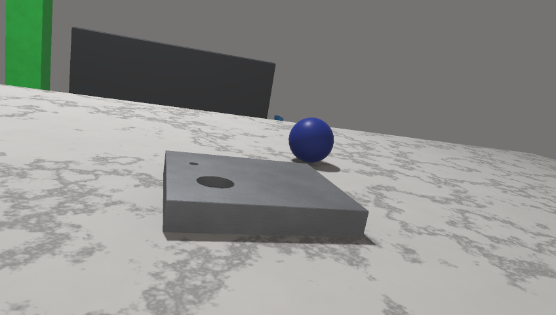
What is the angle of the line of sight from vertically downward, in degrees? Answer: approx. 77°
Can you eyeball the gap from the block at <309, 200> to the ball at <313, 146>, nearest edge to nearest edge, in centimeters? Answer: approx. 8 cm
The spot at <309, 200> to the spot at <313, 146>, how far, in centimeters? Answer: approx. 22 cm
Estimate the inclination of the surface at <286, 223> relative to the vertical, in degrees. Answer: approx. 0°
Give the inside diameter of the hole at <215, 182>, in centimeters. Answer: approx. 3 cm
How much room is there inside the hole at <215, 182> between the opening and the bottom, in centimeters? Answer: approx. 1 cm
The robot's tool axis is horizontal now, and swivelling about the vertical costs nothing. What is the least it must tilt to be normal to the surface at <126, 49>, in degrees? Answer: approx. 0°
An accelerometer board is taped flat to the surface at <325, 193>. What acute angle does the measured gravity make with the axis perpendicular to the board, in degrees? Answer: approx. 0°
